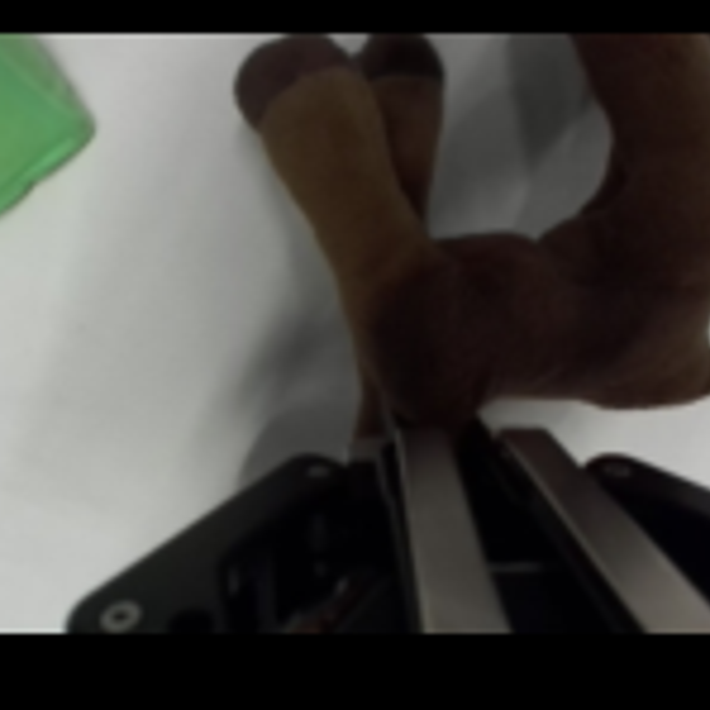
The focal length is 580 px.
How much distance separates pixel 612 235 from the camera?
13.7 centimetres

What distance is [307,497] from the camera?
10.1cm

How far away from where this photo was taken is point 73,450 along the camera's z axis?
207 mm

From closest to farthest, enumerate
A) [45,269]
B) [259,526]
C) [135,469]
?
1. [259,526]
2. [45,269]
3. [135,469]

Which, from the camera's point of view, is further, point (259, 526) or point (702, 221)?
point (702, 221)

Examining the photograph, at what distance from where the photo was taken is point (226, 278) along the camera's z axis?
0.197 metres

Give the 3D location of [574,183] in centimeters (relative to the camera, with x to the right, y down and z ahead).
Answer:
(7.5, -5.9, 20.3)

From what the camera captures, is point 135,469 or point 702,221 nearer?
point 702,221

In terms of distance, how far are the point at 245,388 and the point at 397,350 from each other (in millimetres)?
96

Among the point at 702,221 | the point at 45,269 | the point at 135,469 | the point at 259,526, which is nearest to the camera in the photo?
the point at 259,526

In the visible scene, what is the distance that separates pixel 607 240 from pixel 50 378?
7.14 inches

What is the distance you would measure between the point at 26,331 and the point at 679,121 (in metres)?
0.200

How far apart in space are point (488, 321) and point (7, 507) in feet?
0.628

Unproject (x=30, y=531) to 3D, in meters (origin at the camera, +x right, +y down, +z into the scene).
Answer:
(-0.124, 0.068, 0.214)

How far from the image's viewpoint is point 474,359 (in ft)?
0.419

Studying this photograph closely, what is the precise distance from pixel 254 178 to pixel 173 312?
54mm

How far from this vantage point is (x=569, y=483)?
0.102 m

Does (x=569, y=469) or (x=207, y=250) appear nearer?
(x=569, y=469)

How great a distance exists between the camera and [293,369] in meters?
0.209

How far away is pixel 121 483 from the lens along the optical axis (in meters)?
0.213

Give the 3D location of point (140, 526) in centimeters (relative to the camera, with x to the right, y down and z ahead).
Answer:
(-8.3, 6.6, 21.9)

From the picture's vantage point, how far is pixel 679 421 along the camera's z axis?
0.774 ft

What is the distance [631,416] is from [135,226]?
19.7cm
